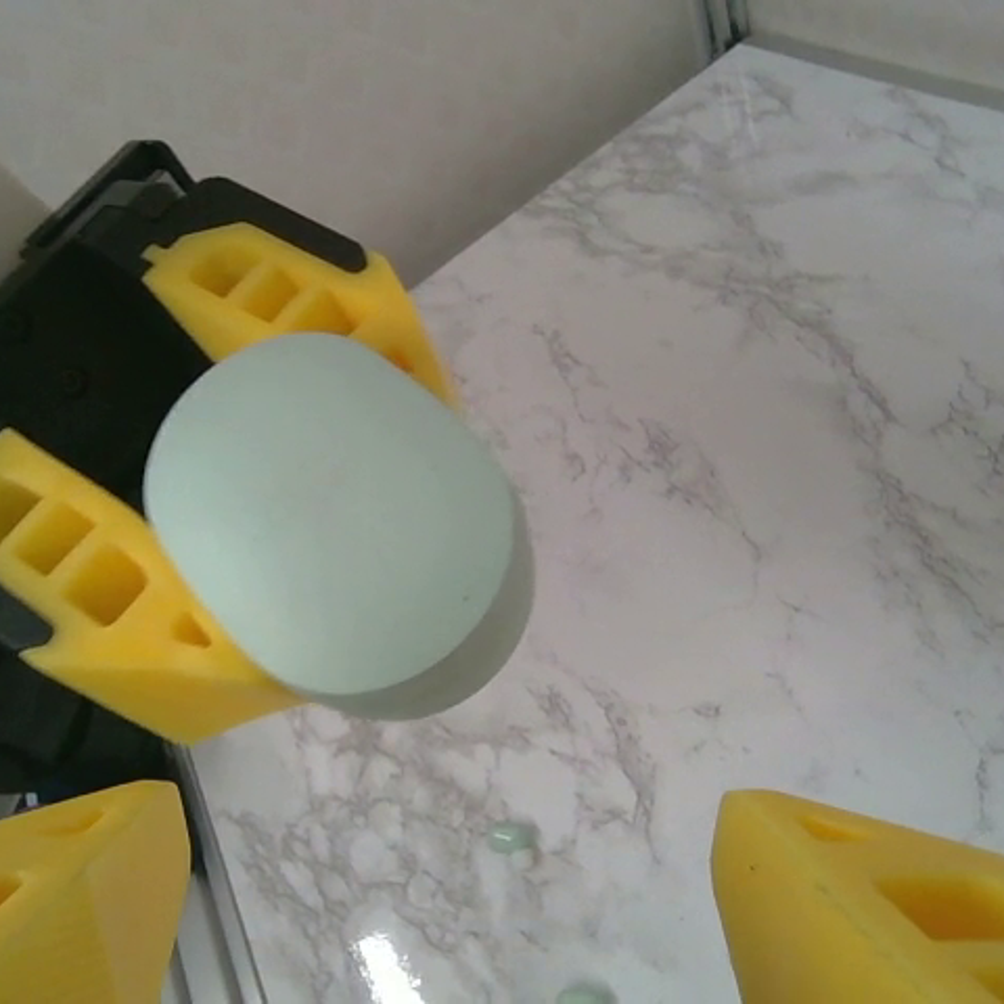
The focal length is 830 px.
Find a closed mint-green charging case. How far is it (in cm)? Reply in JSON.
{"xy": [346, 549], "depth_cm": 9.8}
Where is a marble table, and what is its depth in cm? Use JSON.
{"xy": [862, 398], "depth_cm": 48.1}
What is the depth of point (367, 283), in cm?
13.6
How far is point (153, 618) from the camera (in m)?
0.115
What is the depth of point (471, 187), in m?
0.779
